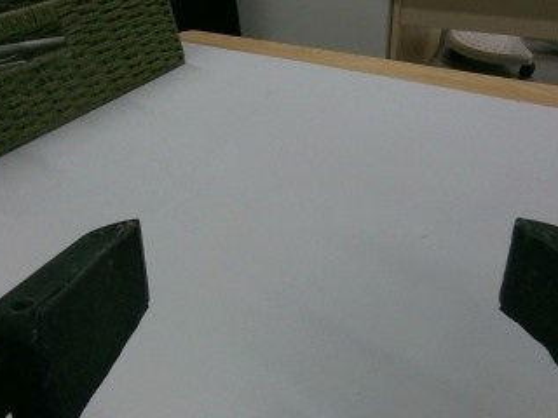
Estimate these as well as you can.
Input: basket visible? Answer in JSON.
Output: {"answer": true}
